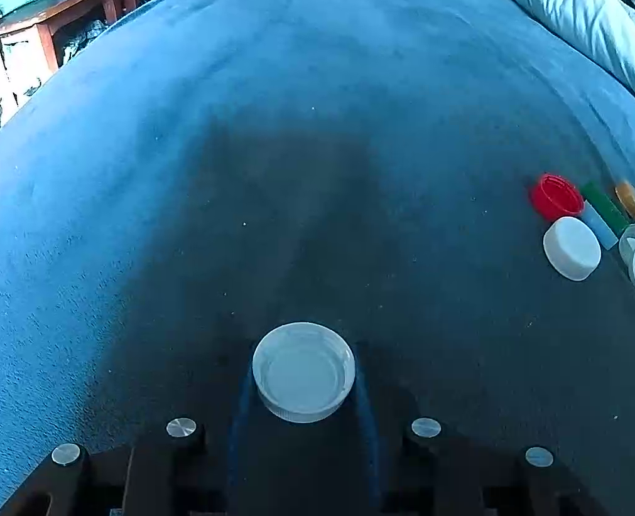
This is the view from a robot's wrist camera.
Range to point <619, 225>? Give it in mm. The depth is 182 millimeters.
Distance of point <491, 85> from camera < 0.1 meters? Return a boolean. False
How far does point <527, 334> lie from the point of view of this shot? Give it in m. Approximately 0.134 meters.
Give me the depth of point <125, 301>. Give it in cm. Around 11.8 centimeters.
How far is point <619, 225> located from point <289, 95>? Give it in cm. I'd say 21.7 centimeters.
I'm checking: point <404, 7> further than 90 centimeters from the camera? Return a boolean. False
